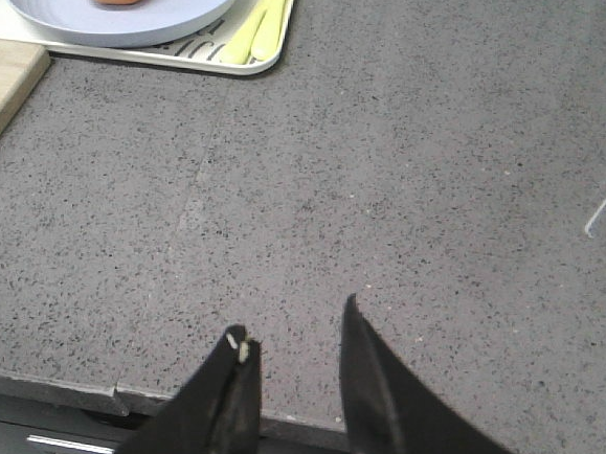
Q1. Measured from the camera, is the surface at (148, 405) farther than the surface at (497, 195)?
A1. No.

Q2. Tell me how far into the scene the surface at (291, 229) sits, measured from the camera. In inches, please. Roughly is fine. Leave out the unit.
A2. 14

Q3. I'd like to know the distance between the surface at (148, 405) and the surface at (286, 437). In inches, please. Roughly is fine. Leave out the unit.
A3. 3

Q4. Estimate the camera's range to the surface at (286, 437). In inches, please. Roughly is fine. Leave out the unit.
A4. 11

Q5. Please tell me the depth of the surface at (603, 267) as seen from the camera. In inches, please. Roughly is fine. Leave out the unit.
A5. 14

Q6. How far away does the surface at (573, 428) sit from the point where this was shot? In inches, please. Roughly is fine. Leave out the unit.
A6. 11

Q7. Please report the distance between the lens and the surface at (124, 250). In inches, please. Roughly is fine. Leave out the unit.
A7. 13

Q8. The surface at (124, 250) is how far from the surface at (291, 229)? In inches, please. Roughly is fine. Leave out the unit.
A8. 4

